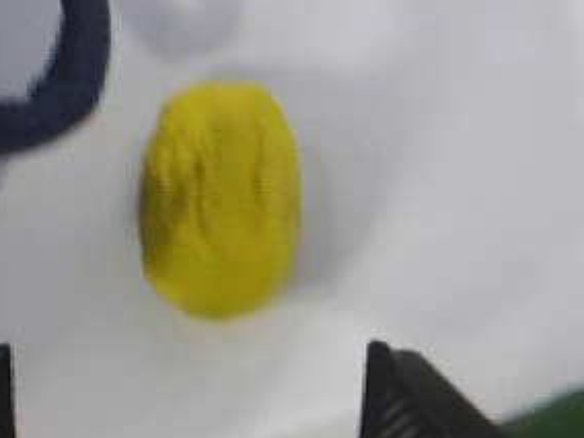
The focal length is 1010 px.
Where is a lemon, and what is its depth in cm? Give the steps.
Position in the image: (219, 194)
Opposite edges: (220, 81), (220, 317)
Size in the image = 317 - 81 = 236 px
Actual size ~ 6.6 cm
Depth = focal length * actual size / size in the image = 1010 * 6.6 / 236 = 28.2 cm
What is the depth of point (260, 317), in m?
0.29
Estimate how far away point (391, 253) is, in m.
0.29
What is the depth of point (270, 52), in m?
0.33
